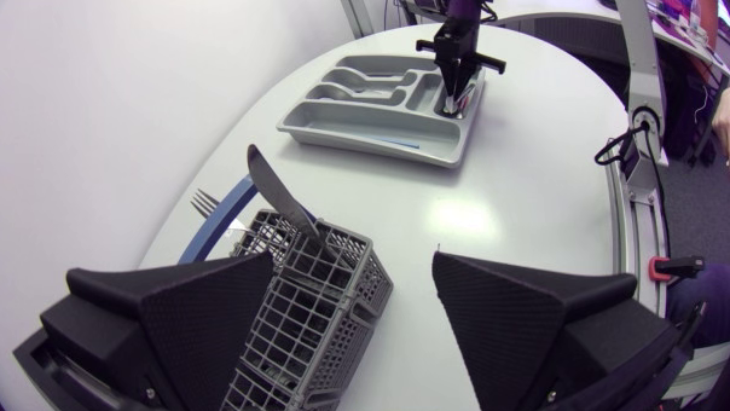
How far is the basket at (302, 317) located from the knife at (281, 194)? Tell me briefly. roughly 11 cm
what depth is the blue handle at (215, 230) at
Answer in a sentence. I'd estimate 17 cm.
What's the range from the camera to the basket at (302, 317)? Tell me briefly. Around 23 cm.
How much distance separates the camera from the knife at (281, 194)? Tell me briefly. About 19 cm from the camera.
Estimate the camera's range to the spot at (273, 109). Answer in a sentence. The depth is 68 cm.
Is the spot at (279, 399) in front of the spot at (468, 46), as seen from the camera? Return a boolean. true
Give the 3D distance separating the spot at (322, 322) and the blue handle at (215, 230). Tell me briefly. Approximately 12 cm.
